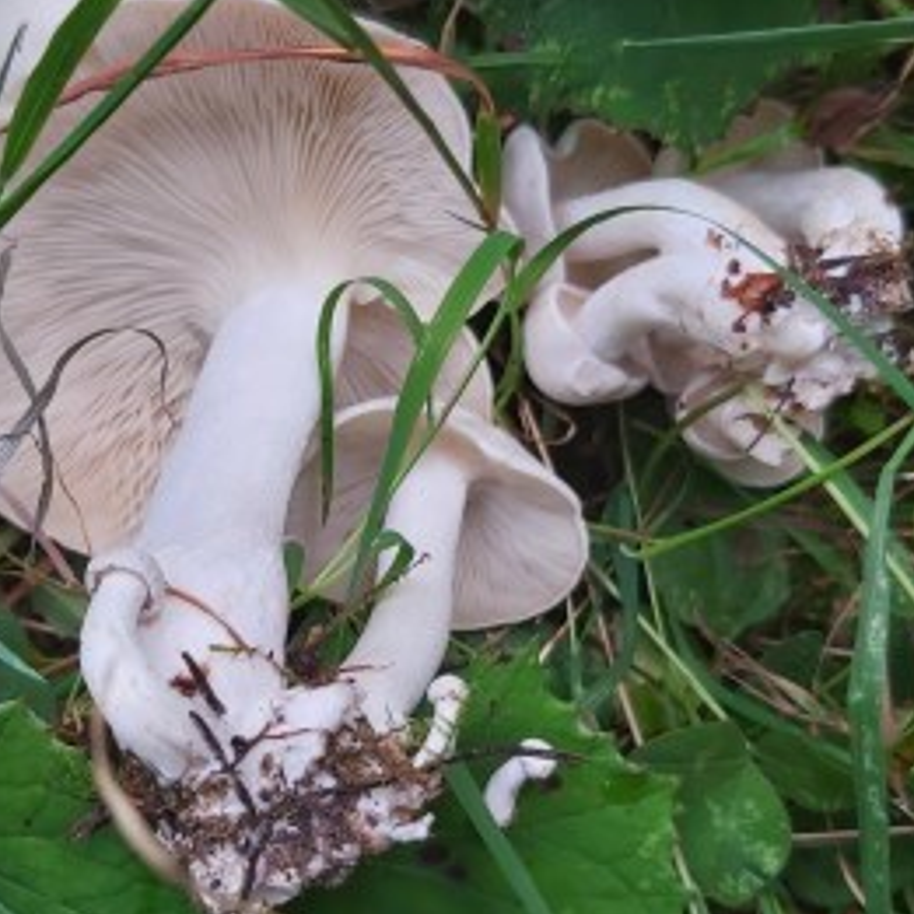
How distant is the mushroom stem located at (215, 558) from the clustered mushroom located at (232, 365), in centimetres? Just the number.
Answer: 3.7
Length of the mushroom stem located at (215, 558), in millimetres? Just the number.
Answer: 74
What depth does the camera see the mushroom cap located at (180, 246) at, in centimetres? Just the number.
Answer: 41.5
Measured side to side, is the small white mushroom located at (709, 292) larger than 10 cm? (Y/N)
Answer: N
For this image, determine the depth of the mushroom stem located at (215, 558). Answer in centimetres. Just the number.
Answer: 38.0
